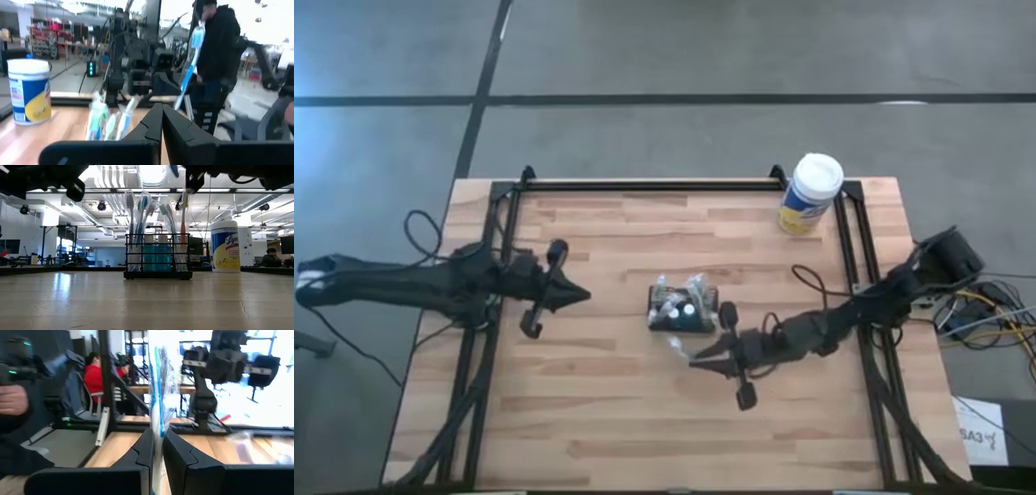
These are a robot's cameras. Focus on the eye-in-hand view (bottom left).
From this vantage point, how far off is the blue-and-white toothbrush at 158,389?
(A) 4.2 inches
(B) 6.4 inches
A
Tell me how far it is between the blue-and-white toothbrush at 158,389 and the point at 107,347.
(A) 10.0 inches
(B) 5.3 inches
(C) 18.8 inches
C
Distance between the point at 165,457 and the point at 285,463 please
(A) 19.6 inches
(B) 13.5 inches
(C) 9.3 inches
A
